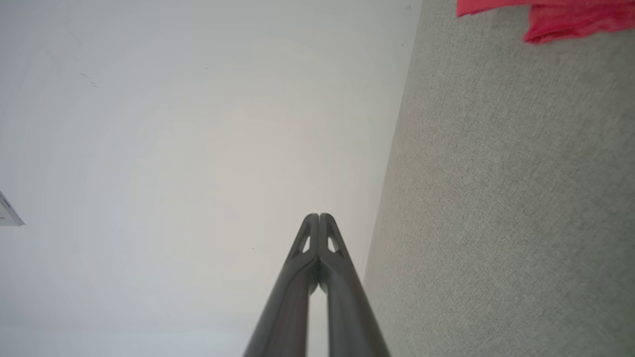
> Need the closer of pixel x=418, y=170 and pixel x=528, y=212 to the camera.
pixel x=528, y=212
> What's the straight distance from pixel x=484, y=109 over to pixel x=248, y=280? No need to be exact.
84 centimeters
> what depth is pixel x=507, y=256 at
No need to be exact.
15 centimeters
> State how much farther from the camera pixel x=428, y=288 is than pixel x=551, y=308. No need to be exact.
12 centimeters
> pixel x=484, y=109 further than 10 centimeters from cam
(yes/no)
yes
> Does pixel x=248, y=280 sit beyond the 140 centimeters mark from the camera? (yes/no)
no
